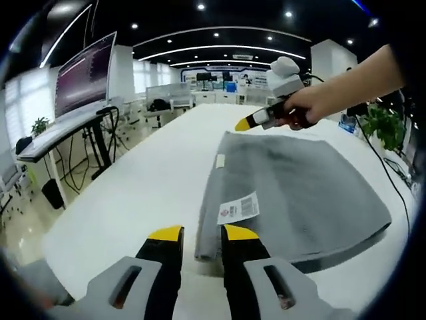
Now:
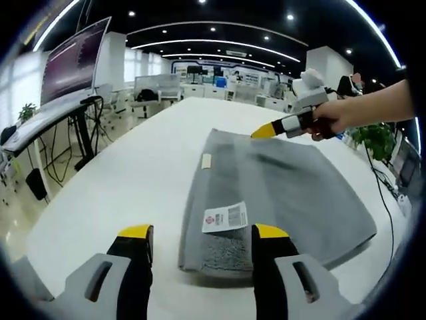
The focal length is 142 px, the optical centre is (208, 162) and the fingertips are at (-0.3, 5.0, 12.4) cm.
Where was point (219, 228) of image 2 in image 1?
[233, 219]
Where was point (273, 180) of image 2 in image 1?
[284, 174]
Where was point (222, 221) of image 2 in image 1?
[236, 213]
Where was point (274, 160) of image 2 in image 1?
[284, 156]
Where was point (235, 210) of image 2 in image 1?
[247, 201]
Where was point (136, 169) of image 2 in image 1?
[153, 172]
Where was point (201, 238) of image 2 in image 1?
[216, 229]
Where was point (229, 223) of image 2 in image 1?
[242, 213]
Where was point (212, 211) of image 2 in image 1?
[227, 205]
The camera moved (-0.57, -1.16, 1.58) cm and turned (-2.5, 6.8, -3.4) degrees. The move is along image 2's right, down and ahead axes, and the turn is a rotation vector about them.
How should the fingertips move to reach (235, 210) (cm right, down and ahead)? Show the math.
In image 1: (247, 201)
Lens distortion: small
With the camera's turn undone = (247, 201) rotated by (2.5, -6.8, 3.4) degrees = (227, 195)
Shift in y = 195 - 210 = -15 px
Pixels from centre = 195 - 162 = 33 px
Depth = (focal length * move down - pixels from centre * move ahead) / shift = (142 * (-1.16) - 33 * 1.58) / (-15) = (-164.72 - 52.14) / (-15) = -216.86 / (-15) = 14.5 cm
Right of the camera ~ 2.9 cm
Down from the camera ~ 5.2 cm
From the fingertips = (right, down, depth) - fingertips = (2.9, 5.2, 14.5) - (-0.3, 5.0, 12.4) = (3.2, 0.2, 2.1) cm
Would closing now pinch that exact spot? no
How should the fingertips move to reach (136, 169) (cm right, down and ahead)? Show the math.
In image 1: (153, 172)
Lens distortion: small
With the camera's turn undone = (153, 172) rotated by (2.5, -6.8, 3.4) degrees = (132, 162)
Shift in y = 162 - 169 = -7 px, too small to triangulate
Depth ~ 22.0 cm
Right of the camera ~ -12.3 cm
Down from the camera ~ 1.1 cm
From the fingertips = (right, down, depth) - fingertips = (-12.3, 1.1, 22.0) - (-0.3, 5.0, 12.4) = (-12.0, -3.9, 9.6) cm
Would closing now pinch that exact spot? no
